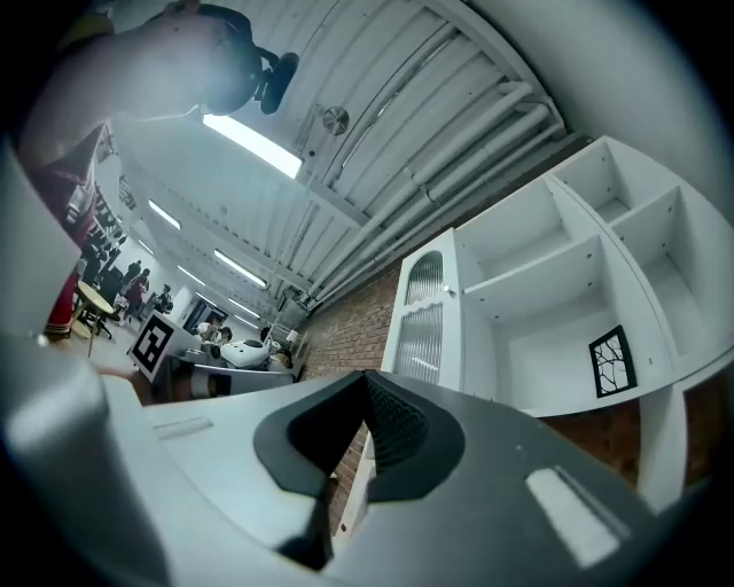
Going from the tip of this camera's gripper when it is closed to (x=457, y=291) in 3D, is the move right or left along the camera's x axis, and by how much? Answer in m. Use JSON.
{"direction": "right", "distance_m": 0.263}

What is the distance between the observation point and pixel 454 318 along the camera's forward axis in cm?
43.2

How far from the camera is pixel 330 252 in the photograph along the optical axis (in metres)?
2.408

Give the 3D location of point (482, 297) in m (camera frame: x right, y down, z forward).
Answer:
(0.335, 0.021, 0.456)

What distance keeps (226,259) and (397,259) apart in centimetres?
299.7

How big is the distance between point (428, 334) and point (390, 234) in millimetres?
1135

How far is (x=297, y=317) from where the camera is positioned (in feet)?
13.074

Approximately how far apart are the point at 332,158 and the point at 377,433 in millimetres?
1851

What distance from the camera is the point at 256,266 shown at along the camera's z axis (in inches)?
117.40

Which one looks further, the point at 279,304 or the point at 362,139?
the point at 279,304

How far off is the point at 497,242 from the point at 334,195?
5.060ft

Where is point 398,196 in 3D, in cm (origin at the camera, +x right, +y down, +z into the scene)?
(21.9, -68.4, 116.3)

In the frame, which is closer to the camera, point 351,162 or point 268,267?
point 351,162

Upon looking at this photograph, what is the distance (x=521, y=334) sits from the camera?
44.8 centimetres

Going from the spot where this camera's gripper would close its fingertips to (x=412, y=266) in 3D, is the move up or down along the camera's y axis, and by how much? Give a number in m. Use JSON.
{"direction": "up", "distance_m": 0.160}

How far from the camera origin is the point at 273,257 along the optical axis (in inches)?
112.17

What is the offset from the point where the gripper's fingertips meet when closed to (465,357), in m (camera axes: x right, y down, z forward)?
(0.237, 0.107, 0.260)

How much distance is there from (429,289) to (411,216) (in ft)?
2.882

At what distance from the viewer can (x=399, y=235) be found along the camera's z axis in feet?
5.014

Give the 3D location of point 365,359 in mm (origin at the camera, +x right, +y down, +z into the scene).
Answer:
(-24, 512, 1226)

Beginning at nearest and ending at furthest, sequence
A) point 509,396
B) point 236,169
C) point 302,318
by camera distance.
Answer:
point 509,396 → point 236,169 → point 302,318

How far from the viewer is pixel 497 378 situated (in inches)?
17.58

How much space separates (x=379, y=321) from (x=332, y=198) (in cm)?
126.0

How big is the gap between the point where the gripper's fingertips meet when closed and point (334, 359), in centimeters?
170.7

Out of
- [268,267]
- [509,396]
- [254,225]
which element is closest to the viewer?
[509,396]

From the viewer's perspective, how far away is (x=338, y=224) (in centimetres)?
196.9

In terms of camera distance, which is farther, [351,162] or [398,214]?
[398,214]
